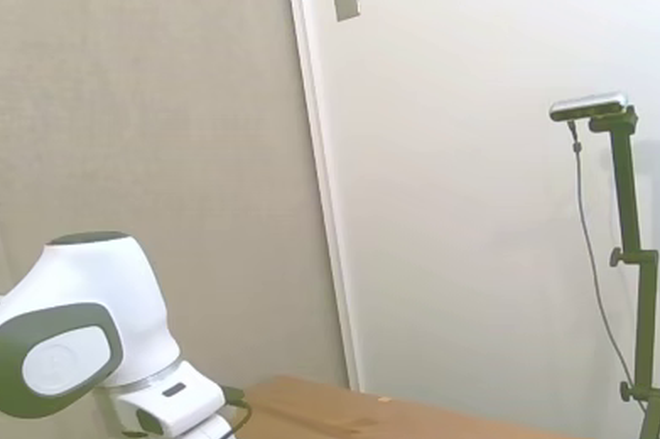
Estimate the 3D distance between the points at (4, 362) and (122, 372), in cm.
10.7
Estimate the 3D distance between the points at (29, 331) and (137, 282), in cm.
10.3
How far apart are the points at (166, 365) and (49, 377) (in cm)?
11.8
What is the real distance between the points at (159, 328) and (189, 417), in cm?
8.9
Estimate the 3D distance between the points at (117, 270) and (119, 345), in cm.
6.4
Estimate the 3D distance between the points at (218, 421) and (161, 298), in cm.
12.6
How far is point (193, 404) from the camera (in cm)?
58.9
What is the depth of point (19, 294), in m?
0.536
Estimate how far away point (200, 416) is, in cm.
58.9
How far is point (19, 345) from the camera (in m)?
0.501
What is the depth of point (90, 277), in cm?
55.7
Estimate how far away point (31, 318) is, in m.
0.512
